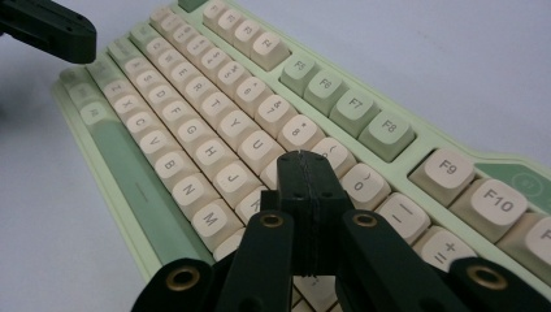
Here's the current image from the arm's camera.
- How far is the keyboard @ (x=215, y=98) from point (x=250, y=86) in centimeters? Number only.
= 2.1
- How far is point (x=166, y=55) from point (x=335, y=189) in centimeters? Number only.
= 15.6
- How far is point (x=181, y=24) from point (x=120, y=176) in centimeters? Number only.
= 11.4
